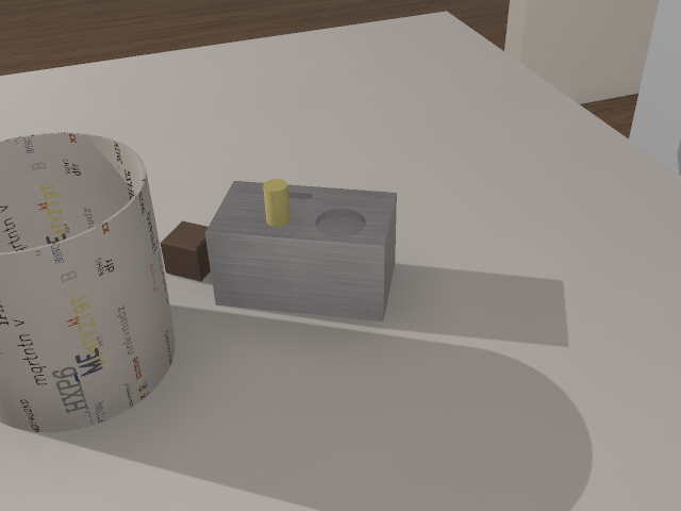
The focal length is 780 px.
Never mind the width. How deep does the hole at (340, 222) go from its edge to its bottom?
4 mm.
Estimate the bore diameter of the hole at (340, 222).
24 mm.
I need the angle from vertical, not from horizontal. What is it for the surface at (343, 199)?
90 degrees.
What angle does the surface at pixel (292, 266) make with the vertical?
0 degrees.
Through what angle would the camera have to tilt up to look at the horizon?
36 degrees.
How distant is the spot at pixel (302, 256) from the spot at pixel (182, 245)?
72 mm.
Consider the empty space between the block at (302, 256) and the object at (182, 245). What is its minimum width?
8 mm.
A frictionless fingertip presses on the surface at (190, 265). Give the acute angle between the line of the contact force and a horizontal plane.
0 degrees.
